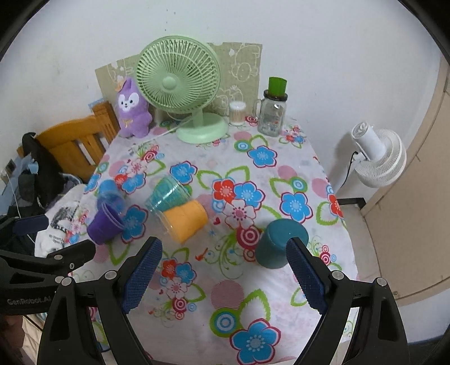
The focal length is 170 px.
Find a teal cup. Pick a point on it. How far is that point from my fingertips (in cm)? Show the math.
Where the fingertips would meet: at (225, 239), depth ≈ 12.9 cm
Teal cup: at (169, 194), depth ≈ 32.3 cm
Ahead = object depth − fingertip depth = 32.3 − 12.9 = 19.4 cm
Right of the fingertips ≈ -10.6 cm
Down from the fingertips ≈ -3.2 cm
Distance = √(ahead² + right² + down²) = √(19.4² + (-10.6)² + (-3.2)²) = 22.3 cm
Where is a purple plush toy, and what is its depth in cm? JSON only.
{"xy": [135, 118], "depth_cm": 49.3}
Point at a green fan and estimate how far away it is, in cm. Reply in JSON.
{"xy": [177, 74], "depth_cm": 29.7}
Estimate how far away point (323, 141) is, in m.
0.705
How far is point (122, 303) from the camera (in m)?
0.056
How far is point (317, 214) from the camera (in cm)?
35.4
